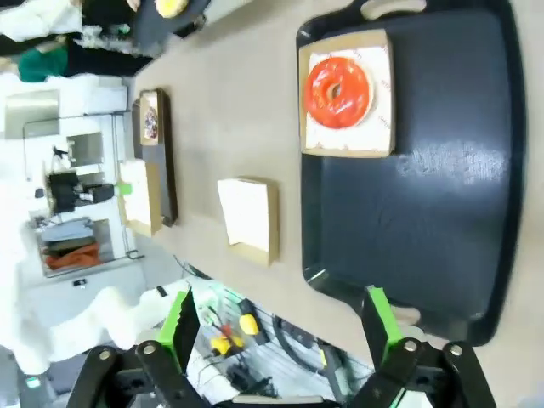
Could you figure out which of the red donut at (x=338, y=91) and the spot at pixel (x=9, y=184) is farther away?
Answer: The spot at pixel (x=9, y=184)
Estimate the distance that separates the spot at pixel (x=88, y=162) and the red donut at (x=338, y=91). Write numbers in words.
Answer: Four hundred nine centimetres
If I'm looking through this camera, how far away is the spot at pixel (x=59, y=264)? Write numbers in words.
Answer: Three hundred nineteen centimetres
distance camera the spot at pixel (x=257, y=126)
Write numbers in words.
Answer: Fifty-one centimetres
Figure out whether the spot at pixel (x=76, y=74) or the spot at pixel (x=88, y=162) is nearer the camera.
Answer: The spot at pixel (x=76, y=74)
